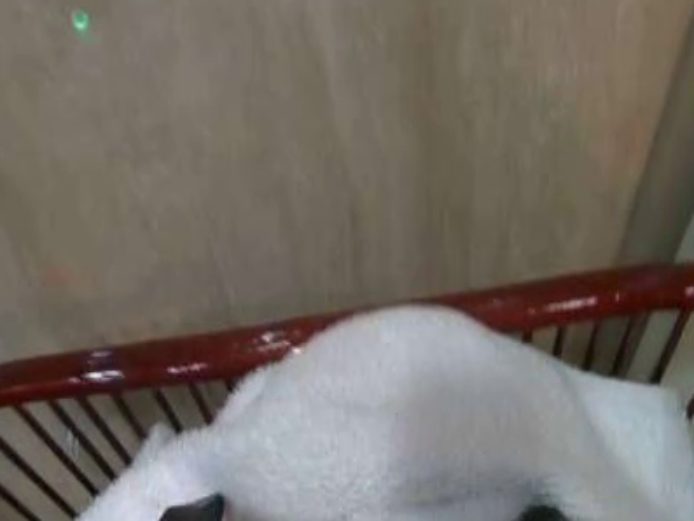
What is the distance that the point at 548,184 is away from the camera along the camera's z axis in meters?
0.334

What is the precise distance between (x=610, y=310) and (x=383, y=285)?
0.442 feet

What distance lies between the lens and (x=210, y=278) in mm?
327

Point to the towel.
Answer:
(429, 422)

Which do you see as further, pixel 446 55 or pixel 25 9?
pixel 446 55

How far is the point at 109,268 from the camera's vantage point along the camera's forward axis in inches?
12.11

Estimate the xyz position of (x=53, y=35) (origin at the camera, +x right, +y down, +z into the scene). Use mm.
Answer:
(-119, -68, 231)

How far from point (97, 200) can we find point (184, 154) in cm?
4.9

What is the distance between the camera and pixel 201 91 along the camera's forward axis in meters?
0.258

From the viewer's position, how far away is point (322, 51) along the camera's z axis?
0.848 feet

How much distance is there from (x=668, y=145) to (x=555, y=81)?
0.083 m

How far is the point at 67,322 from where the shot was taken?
0.326m

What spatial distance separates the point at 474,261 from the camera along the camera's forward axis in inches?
14.23

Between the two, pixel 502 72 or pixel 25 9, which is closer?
pixel 25 9

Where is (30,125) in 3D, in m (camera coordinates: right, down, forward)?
(-0.141, -0.045, 0.251)

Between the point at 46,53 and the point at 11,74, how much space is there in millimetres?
17

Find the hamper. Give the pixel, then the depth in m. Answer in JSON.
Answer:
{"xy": [28, 390], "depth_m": 0.276}

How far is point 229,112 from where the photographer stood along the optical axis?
0.876 feet
